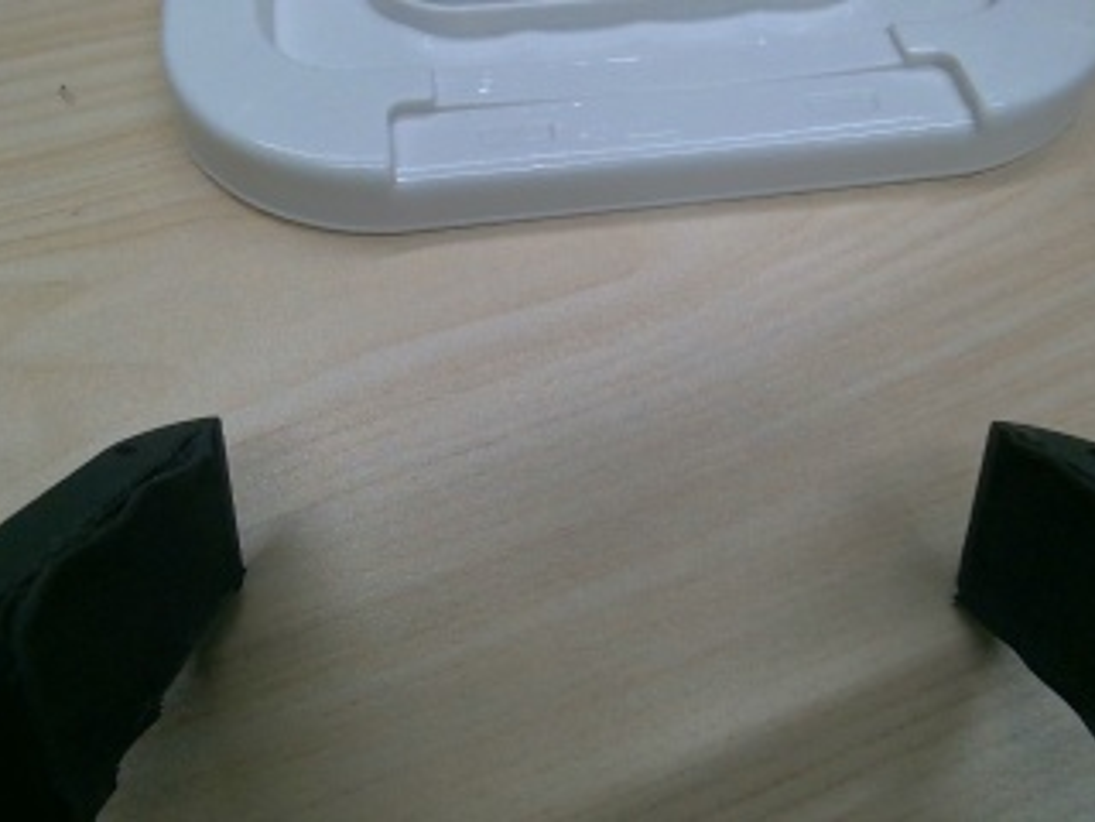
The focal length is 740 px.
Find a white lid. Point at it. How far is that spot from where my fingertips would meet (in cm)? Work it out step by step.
Where the fingertips would meet: at (601, 453), depth: about 11.2 cm
White lid: at (631, 155), depth: about 11.5 cm
Ahead = object depth - fingertip depth = 11.5 - 11.2 = 0.3 cm
Right of the fingertips: about 0.5 cm
Down from the fingertips: about -4.6 cm
Total distance = sqrt(ahead^2 + right^2 + down^2) = sqrt(0.3^2 + 0.5^2 + (-4.6)^2) = 4.6 cm
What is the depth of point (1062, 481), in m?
0.068
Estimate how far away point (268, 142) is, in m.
0.113
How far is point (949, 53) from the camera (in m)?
0.121
